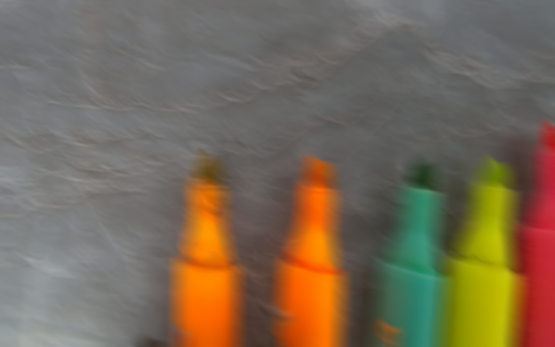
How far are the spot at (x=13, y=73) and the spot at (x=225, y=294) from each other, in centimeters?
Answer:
8.3
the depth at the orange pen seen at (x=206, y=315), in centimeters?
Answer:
9.3
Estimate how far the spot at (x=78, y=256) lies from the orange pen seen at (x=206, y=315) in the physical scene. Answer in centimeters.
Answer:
3.9
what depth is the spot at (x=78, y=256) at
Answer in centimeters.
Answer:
10.0
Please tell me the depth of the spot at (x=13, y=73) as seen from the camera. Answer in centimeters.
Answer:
9.6
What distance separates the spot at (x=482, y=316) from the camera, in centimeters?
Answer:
10.6
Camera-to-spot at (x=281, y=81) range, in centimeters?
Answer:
11.1
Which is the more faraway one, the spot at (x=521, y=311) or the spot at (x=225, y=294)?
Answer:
spot at (x=521, y=311)
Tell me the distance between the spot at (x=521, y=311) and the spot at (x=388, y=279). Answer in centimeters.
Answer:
3.8
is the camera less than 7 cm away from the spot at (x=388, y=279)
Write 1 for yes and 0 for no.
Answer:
0
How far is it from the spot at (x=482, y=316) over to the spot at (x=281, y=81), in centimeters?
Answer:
7.4
